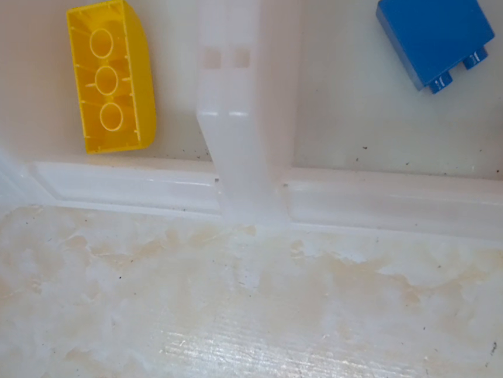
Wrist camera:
<question>Which direction of camera yaw, right or left, would take the yellow brick at pixel (111, 76) farther from the middle of the image?</question>
<answer>right</answer>
<question>Does a tool sliding straight from the yellow brick at pixel (111, 76) to the blue brick at pixel (436, 20) move toward the image's right edge?</question>
<answer>yes</answer>
<question>If this photo were placed immediately to the left of another photo, would the blue brick at pixel (436, 20) be closer to the join than to this photo's outer edge?</question>
<answer>yes</answer>
